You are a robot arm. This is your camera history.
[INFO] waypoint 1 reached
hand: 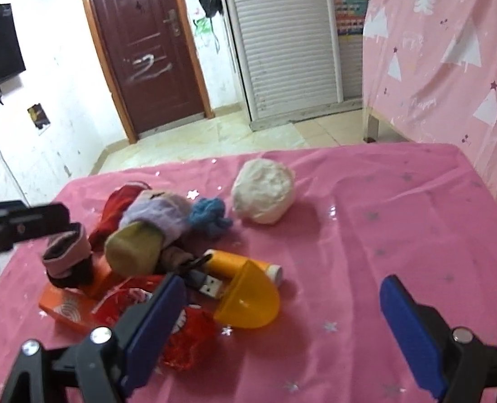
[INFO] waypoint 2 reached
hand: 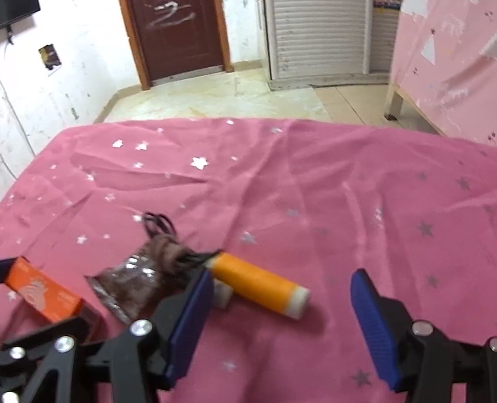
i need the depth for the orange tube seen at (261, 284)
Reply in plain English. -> Its depth is about 5.2 inches.
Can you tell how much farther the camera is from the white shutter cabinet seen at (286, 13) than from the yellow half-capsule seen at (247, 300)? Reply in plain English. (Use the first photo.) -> By about 58.4 inches.
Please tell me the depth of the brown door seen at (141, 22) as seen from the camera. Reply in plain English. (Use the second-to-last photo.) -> About 79.6 inches from the camera.
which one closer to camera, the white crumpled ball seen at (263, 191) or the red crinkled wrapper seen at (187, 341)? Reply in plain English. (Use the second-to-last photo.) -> The red crinkled wrapper is the nearer one.
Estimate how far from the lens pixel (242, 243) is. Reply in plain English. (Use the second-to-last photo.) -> Approximately 8.7 inches.
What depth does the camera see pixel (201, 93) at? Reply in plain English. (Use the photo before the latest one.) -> Approximately 97.5 inches.
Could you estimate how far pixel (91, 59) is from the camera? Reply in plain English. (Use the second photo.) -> 75.8 inches, roughly.
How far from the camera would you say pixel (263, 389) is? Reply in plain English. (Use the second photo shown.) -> 4.2 inches, roughly.
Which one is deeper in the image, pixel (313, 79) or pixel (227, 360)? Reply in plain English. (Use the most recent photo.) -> That would be pixel (313, 79).
